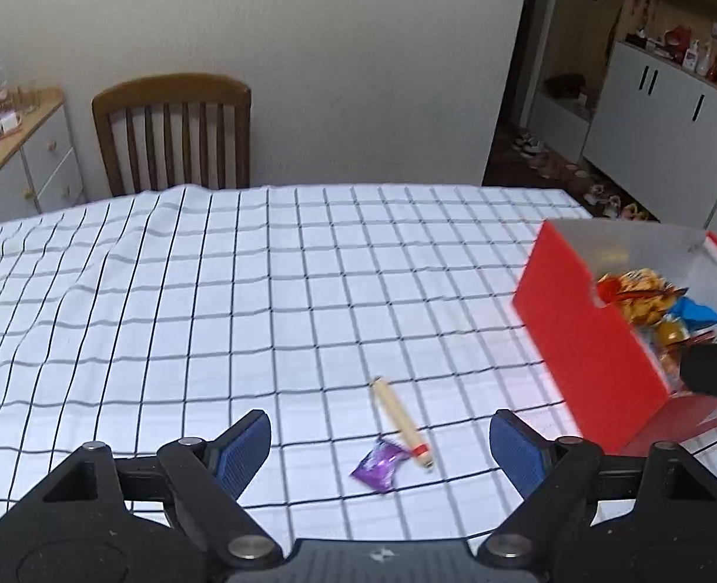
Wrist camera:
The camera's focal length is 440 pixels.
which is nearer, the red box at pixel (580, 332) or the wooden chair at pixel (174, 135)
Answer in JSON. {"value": "red box"}
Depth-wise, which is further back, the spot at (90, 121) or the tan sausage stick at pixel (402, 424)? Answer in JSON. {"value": "spot at (90, 121)"}
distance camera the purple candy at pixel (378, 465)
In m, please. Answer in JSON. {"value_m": 0.295}
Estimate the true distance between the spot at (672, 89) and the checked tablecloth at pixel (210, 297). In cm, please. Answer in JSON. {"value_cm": 231.8}
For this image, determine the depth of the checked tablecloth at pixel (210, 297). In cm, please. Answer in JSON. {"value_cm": 41.8}
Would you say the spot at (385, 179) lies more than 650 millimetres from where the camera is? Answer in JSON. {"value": true}
